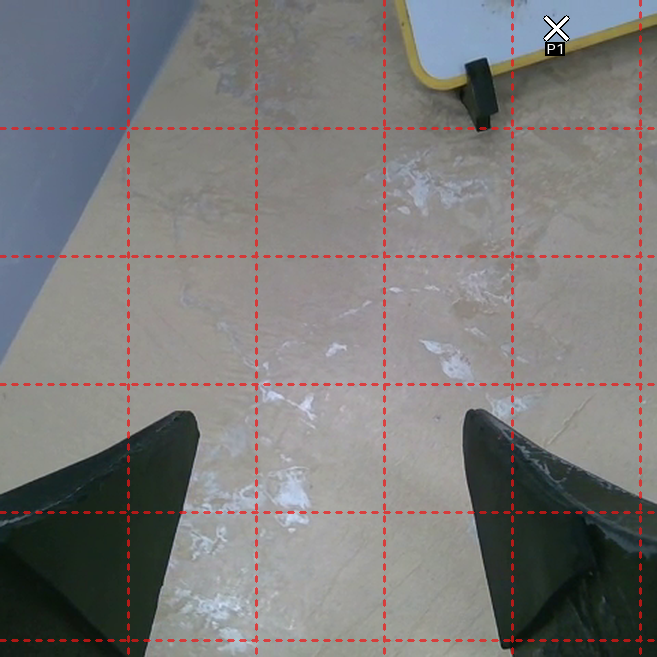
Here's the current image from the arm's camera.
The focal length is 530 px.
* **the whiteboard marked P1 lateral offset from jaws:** 5.0 inches to the right.
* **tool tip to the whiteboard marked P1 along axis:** 10.1 inches.
